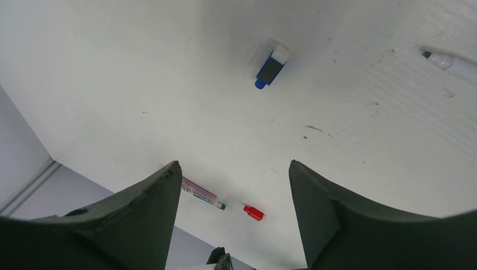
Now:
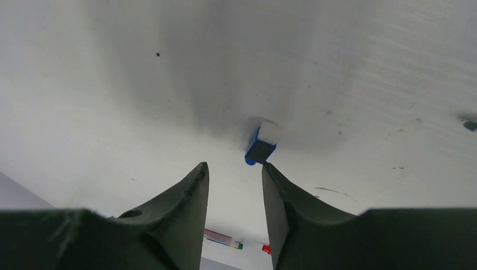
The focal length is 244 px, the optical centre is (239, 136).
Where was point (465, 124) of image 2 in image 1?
[423, 53]
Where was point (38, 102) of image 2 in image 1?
[90, 10]
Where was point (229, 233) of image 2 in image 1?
[216, 189]
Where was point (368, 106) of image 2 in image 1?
[359, 34]
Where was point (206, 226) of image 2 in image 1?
[195, 181]
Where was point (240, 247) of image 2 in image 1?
[222, 208]
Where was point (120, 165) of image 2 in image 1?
[139, 92]
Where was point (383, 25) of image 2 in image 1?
out of view
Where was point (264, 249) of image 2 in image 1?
[245, 209]
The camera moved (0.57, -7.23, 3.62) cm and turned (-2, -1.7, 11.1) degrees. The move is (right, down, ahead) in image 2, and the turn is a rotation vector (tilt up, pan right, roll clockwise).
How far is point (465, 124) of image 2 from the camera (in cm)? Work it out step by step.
Match in image 1: (423, 53)
Lens distortion: small
With the camera's turn undone = (423, 53) rotated by (2, 1.7, -11.1) degrees = (416, 5)
Parallax in y = 5 - 124 = -119 px
Pixels from centre = 5 - 136 = -131 px
Depth = (focal length · move down - pixels from centre · move ahead) / parallax = (244 · (-7.23) - (-131) · 3.62) / (-119) = (-1764.12 - (-474.22)) / (-119) = -1289.9 / (-119) = 10.8 cm
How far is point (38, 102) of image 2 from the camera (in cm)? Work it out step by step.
Match in image 1: (90, 10)
Lens distortion: small
With the camera's turn undone = (90, 10) rotated by (2, 1.7, -11.1) degrees = (75, 32)
Parallax in y = 32 - 102 = -70 px
Pixels from centre = 32 - 136 = -104 px
Depth = (focal length · move down - pixels from centre · move ahead) / parallax = (244 · (-7.23) - (-104) · 3.62) / (-70) = (-1764.12 - (-376.48)) / (-70) = -1387.64 / (-70) = 19.8 cm
